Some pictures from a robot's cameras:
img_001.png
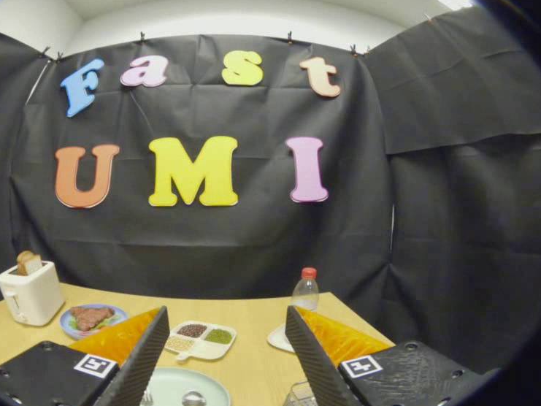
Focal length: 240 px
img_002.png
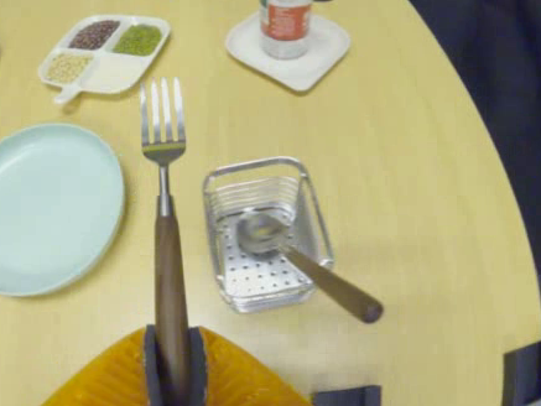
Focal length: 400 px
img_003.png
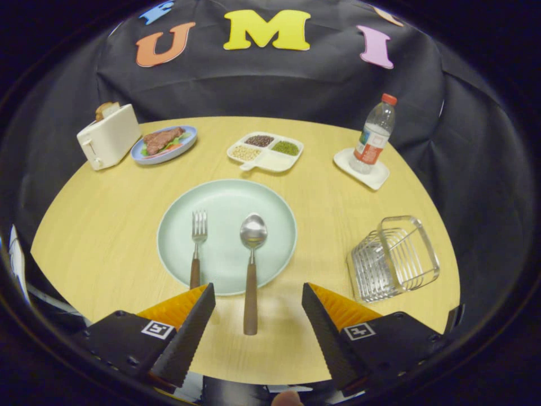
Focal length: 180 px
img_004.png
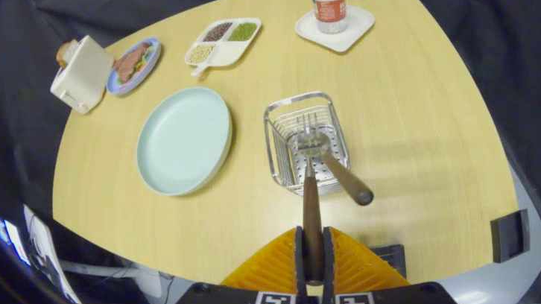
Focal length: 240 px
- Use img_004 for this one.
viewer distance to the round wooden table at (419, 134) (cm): 27.4
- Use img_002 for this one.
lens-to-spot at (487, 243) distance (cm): 34.2
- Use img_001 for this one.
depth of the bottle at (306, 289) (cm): 45.8
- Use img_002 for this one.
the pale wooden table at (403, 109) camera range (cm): 42.1
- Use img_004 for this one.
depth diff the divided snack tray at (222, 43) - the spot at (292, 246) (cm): 34.1
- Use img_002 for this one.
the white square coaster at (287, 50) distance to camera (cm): 44.0
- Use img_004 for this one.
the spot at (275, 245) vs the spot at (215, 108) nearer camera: spot at (275, 245)
